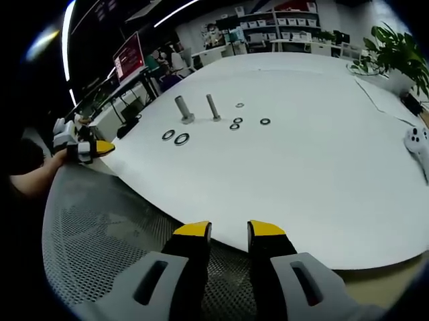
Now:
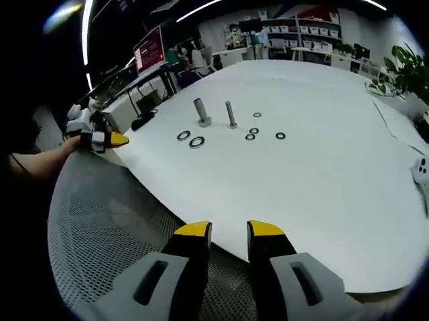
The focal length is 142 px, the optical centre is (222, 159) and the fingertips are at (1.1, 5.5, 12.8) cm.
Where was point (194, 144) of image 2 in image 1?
[179, 141]
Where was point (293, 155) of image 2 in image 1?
[281, 139]
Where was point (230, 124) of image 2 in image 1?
[214, 117]
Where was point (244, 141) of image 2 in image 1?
[229, 131]
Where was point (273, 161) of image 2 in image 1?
[261, 147]
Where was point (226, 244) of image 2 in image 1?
[225, 239]
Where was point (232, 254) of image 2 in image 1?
[233, 248]
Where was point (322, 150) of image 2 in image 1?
[310, 131]
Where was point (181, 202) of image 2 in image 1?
[173, 203]
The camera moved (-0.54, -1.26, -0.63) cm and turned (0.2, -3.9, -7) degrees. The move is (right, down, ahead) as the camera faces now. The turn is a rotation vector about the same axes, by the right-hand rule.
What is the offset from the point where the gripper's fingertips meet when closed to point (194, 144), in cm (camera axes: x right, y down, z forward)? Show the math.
In image 1: (179, 141)
Lens distortion: small
Without the rotation = (179, 141) rotated by (-0.2, 3.9, 7) degrees = (192, 137)
Parallax in y = 137 − 144 = -7 px, too small to triangulate
Depth ≈ 29.3 cm
Right of the camera ≈ -5.9 cm
Down from the camera ≈ -3.3 cm
From the fingertips = (right, down, depth) − fingertips = (-5.9, -3.3, 29.3) − (1.1, 5.5, 12.8) = (-7.0, -8.8, 16.5) cm
Would the fingertips close on that exact spot? no
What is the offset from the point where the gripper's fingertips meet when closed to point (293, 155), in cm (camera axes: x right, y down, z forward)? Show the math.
In image 1: (281, 139)
Lens distortion: small
Without the rotation = (281, 139) rotated by (-0.2, 3.9, 7) degrees = (295, 147)
Parallax in y = 147 − 155 = -8 px, too small to triangulate
Depth ≈ 20.9 cm
Right of the camera ≈ 11.5 cm
Down from the camera ≈ -0.7 cm
From the fingertips = (right, down, depth) − fingertips = (11.5, -0.7, 20.9) − (1.1, 5.5, 12.8) = (10.4, -6.2, 8.1) cm
Would the fingertips close on that exact spot? no
